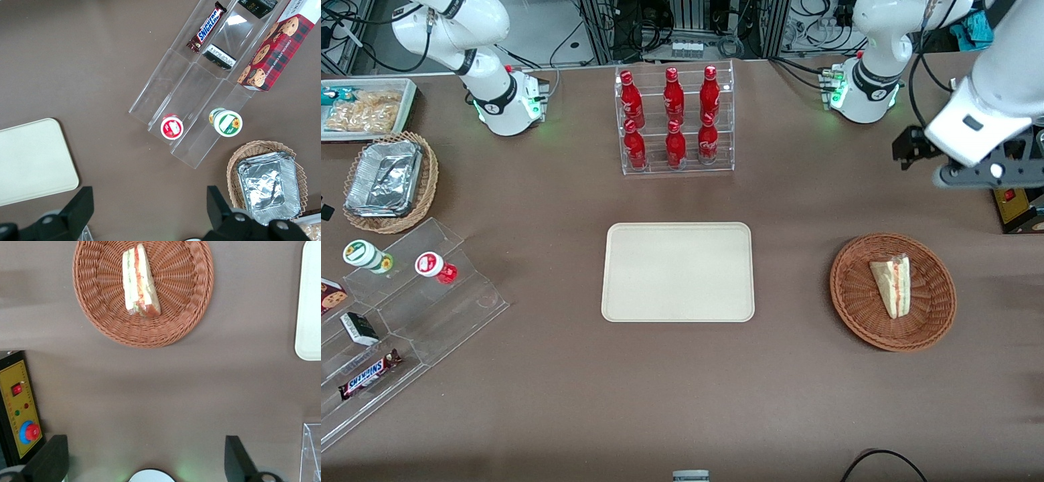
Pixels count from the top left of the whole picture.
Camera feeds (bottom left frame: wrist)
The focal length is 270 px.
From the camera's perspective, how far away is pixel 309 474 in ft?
2.220

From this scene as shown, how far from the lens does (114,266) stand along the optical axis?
58.2 centimetres

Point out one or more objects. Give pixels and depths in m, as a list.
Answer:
- sandwich [140, 281]: 0.507 m
- basket [94, 302]: 0.592 m

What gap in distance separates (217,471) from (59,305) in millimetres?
587

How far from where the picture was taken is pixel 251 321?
0.578 m

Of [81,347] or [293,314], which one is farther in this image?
[81,347]

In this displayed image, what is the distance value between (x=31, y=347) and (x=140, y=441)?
375mm

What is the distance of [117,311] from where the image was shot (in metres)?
0.610

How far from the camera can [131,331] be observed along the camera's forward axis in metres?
0.604

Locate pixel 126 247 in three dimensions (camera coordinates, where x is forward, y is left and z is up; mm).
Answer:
(566, 73, 244)

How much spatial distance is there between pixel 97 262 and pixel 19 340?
29.7 cm

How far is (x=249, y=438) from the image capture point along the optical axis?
2.205 ft

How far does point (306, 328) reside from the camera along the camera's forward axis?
561 mm

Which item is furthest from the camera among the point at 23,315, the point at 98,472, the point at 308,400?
the point at 98,472

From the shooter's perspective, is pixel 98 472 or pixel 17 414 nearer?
pixel 17 414

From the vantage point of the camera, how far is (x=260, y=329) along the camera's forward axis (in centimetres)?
58.0

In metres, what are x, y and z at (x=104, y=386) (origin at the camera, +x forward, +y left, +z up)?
(0.692, 0.143, -0.062)

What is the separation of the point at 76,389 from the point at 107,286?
286mm
